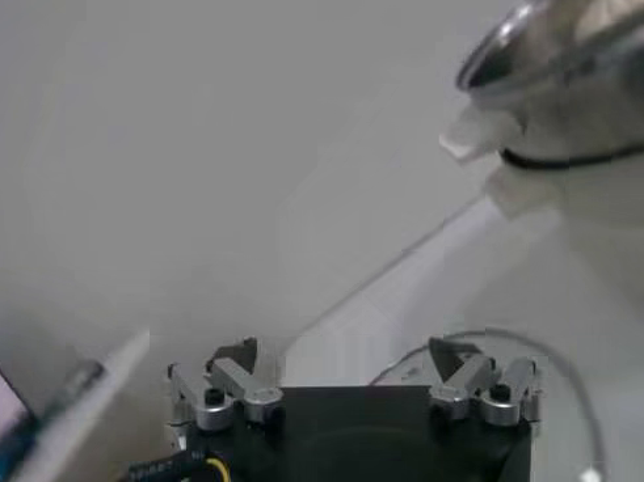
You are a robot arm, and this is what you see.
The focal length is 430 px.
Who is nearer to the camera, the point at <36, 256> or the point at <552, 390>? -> The point at <552, 390>
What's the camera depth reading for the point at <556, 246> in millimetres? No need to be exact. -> About 466 millimeters
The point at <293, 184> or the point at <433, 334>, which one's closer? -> The point at <433, 334>
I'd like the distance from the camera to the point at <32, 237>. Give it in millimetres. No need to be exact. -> About 721 millimeters
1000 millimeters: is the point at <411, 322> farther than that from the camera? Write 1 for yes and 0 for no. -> 0
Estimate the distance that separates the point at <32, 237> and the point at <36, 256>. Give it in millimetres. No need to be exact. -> About 33 millimeters
